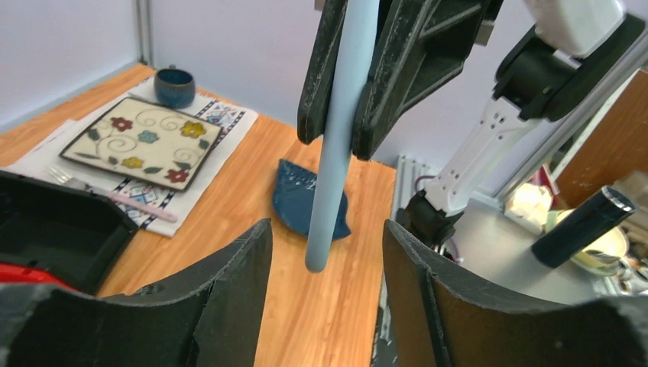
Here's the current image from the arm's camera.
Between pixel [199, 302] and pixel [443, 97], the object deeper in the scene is pixel [443, 97].
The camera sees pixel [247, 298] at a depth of 0.100m.
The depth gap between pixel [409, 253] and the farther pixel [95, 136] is 0.490m.
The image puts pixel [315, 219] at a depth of 0.109m.
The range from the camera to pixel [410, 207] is 0.588m.
